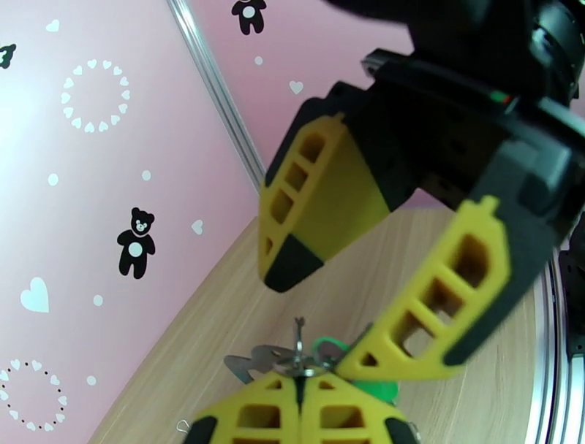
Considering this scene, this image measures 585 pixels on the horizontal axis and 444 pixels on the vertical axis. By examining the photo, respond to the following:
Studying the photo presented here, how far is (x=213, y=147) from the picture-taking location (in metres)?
0.761

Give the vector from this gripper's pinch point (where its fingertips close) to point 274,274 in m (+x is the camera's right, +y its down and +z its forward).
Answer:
(-0.012, -0.033, 0.017)

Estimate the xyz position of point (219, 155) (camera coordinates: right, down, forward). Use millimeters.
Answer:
(-217, -195, 777)

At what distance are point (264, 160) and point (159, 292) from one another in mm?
454

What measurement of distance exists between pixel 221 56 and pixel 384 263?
2.070 feet

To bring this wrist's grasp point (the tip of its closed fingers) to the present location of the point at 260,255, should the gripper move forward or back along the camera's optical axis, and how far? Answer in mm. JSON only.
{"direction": "forward", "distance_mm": 20}

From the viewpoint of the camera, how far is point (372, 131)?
0.317ft

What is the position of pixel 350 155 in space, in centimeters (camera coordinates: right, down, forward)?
(1.6, -2.4, 9.7)

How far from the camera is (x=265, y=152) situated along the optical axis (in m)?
0.826

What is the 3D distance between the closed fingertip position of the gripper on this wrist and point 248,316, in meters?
0.496

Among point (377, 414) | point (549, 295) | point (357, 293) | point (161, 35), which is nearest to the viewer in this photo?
point (377, 414)

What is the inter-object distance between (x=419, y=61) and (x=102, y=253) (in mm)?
622

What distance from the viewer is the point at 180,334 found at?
0.587 metres

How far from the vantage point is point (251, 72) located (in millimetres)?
677

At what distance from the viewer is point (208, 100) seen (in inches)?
29.08

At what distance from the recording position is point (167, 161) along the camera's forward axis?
64.7cm

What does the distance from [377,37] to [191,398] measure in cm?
75.4

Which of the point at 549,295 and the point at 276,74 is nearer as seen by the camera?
the point at 549,295

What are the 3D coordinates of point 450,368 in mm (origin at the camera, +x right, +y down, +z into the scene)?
(35, 32, 59)

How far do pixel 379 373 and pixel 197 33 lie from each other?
84.3 centimetres

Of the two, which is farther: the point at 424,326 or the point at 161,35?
the point at 161,35

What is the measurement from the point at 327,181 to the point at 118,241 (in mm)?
591

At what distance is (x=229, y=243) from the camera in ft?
2.639

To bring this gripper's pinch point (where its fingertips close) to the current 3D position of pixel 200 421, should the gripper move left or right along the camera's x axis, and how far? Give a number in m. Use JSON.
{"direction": "left", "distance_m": 0.026}

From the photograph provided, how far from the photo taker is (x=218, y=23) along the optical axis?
0.609 metres

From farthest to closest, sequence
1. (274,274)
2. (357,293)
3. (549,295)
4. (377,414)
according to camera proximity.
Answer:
(357,293)
(549,295)
(274,274)
(377,414)
